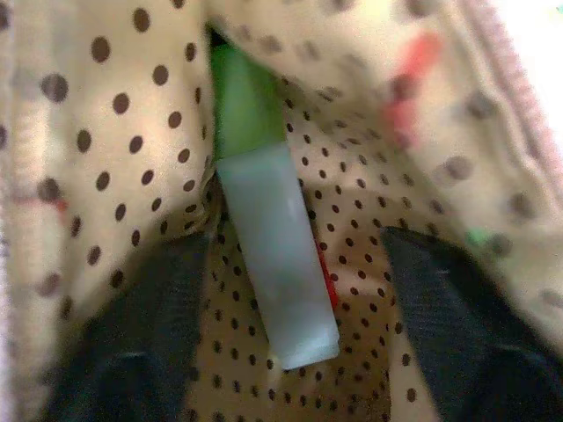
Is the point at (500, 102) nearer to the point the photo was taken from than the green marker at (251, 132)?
yes

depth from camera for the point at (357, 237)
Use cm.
The depth is 14 centimetres.

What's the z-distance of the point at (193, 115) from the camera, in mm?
Maybe 85 millimetres.

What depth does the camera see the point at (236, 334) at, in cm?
Its depth is about 12 centimetres.

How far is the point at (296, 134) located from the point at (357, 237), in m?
Approximately 0.05 metres.

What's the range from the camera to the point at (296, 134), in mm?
Roughly 126 millimetres.

